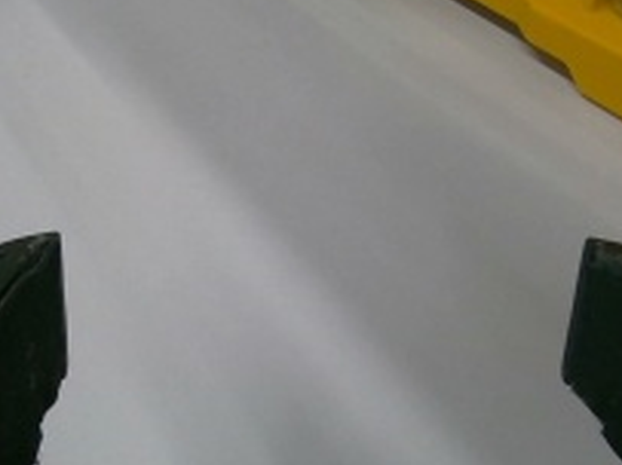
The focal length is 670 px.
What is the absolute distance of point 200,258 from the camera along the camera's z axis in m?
0.210

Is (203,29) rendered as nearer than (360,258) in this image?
No

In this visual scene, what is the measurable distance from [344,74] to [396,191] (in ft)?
0.195

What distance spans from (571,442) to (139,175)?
0.157 meters

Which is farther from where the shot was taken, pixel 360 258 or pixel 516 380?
pixel 360 258

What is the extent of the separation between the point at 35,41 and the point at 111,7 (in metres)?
0.038

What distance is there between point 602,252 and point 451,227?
113 millimetres

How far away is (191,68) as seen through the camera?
0.265m

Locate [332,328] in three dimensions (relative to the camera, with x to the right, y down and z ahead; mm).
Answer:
(6, 27, 192)

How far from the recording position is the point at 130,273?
21.0 cm

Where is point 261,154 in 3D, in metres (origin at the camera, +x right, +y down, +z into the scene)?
(-0.018, -0.027, 0.233)

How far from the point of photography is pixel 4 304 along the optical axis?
0.243 ft

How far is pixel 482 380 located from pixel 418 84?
11.4cm

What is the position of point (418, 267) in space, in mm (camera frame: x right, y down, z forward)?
(31, 10, 200)

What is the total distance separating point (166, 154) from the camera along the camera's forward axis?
238mm

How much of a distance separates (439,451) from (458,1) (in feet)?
0.588

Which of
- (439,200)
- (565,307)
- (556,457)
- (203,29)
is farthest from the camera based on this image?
(203,29)

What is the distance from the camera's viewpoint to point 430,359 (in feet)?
0.602

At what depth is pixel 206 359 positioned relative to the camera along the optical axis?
190mm

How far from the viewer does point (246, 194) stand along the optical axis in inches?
8.79

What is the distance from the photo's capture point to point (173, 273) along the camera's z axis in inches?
8.18

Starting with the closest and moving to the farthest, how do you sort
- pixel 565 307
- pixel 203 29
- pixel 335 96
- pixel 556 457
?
pixel 556 457 < pixel 565 307 < pixel 335 96 < pixel 203 29

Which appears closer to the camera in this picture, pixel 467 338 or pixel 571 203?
pixel 467 338
